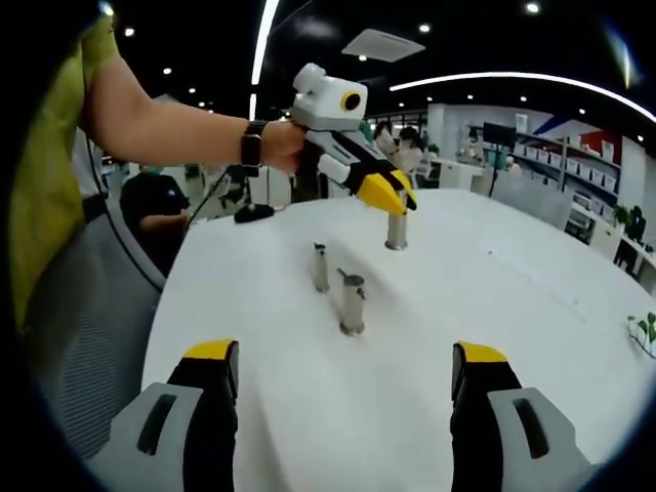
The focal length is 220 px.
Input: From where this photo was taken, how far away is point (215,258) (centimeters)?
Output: About 35.2 cm.
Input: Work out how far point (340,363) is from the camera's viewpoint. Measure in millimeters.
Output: 181 mm, roughly.
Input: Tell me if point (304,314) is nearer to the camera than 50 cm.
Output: Yes.
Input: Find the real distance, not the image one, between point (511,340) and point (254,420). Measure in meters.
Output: It comes to 0.274 m.
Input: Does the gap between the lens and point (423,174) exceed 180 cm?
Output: Yes.
